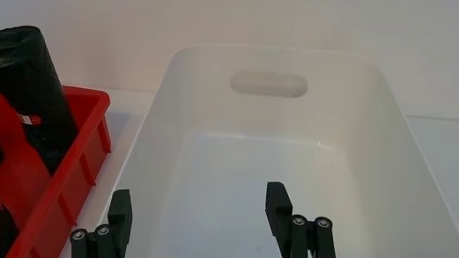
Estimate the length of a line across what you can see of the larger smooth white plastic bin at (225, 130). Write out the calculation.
Physical span ≈ 19.6 cm
Opposite edges: (127, 161), (434, 182)
Span in the image = √((434 − 127)² + (182 − 161)²) = 308 px
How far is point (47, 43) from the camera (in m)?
0.470
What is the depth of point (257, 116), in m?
0.386
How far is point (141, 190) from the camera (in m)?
0.266
